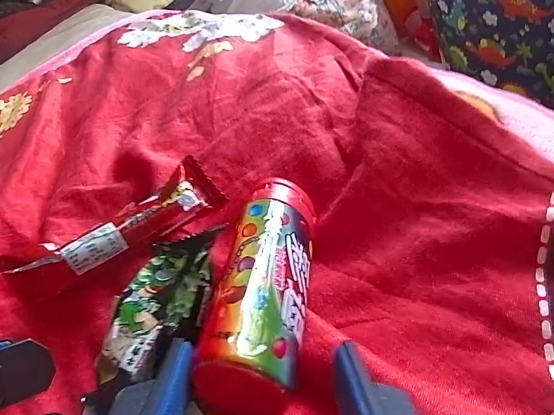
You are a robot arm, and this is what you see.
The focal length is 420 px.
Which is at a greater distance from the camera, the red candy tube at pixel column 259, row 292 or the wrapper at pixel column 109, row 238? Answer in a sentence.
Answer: Between the red candy tube at pixel column 259, row 292 and the wrapper at pixel column 109, row 238, the one lying at greater depth is the wrapper.
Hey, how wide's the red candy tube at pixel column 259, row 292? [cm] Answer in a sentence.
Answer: The estimated width of the red candy tube at pixel column 259, row 292 is 3.0 cm.
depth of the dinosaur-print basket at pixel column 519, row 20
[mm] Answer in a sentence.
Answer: From the lens, the dinosaur-print basket at pixel column 519, row 20 is about 700 mm away.
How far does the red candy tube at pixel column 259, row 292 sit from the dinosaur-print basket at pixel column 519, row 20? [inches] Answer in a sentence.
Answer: From the dinosaur-print basket at pixel column 519, row 20 to the red candy tube at pixel column 259, row 292 it is 37.9 in.
